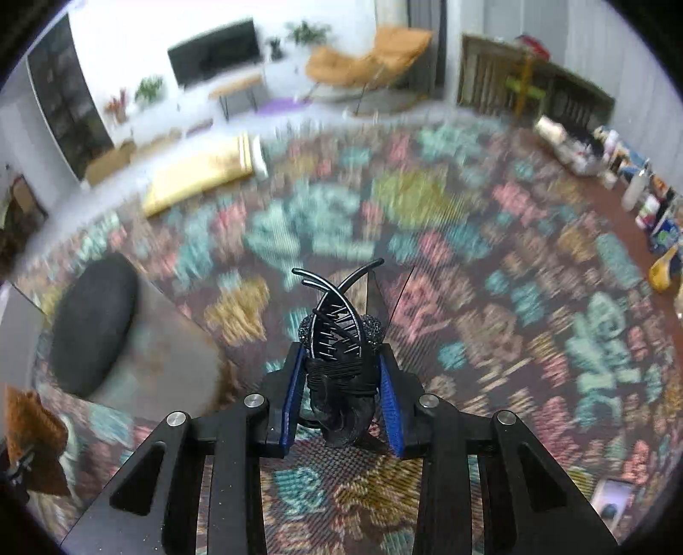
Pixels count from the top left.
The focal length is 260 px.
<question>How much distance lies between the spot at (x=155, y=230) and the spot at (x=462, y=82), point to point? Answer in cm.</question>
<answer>229.0 cm</answer>
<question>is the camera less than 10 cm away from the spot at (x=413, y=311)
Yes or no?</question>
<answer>No</answer>
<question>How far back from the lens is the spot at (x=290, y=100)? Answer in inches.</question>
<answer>Estimated at 73.9 in.</answer>
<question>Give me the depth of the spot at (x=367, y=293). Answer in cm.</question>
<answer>About 20.6 cm from the camera.</answer>
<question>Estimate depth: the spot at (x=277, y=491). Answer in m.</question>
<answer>Close to 0.129 m.</answer>
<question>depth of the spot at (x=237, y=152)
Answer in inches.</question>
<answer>It's roughly 13.0 in from the lens.</answer>
